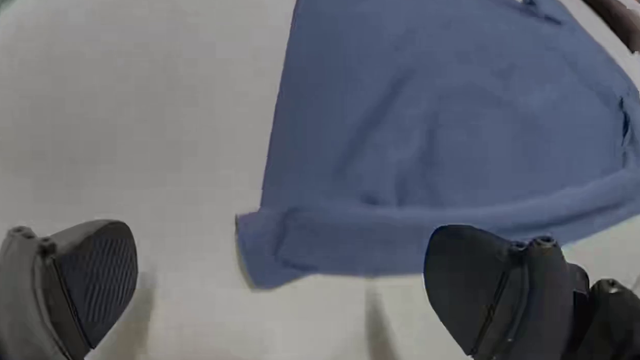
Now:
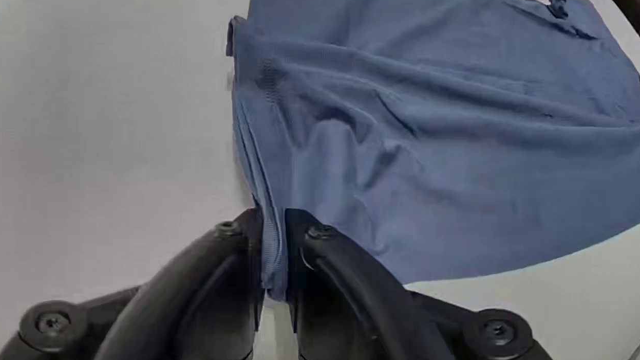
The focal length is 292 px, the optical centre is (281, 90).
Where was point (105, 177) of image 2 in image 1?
[213, 51]
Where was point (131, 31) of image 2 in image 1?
out of view
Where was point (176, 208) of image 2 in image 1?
[271, 66]
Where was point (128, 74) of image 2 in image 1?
[223, 3]
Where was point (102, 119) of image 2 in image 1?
[207, 23]
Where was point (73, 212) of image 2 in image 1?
[183, 71]
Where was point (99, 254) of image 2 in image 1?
[207, 93]
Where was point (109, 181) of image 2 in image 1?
[216, 53]
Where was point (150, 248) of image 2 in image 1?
[252, 87]
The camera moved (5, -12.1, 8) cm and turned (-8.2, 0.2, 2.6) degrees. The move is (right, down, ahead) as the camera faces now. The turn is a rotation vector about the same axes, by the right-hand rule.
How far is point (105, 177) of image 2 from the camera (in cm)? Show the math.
Same point in image 1: (213, 51)
Lens distortion: too large to triangulate
Estimated depth ≈ 15.9 cm
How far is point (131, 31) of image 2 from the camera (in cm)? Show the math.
Same point in image 1: out of view, so can't triangulate
Estimated depth ≈ 23.4 cm
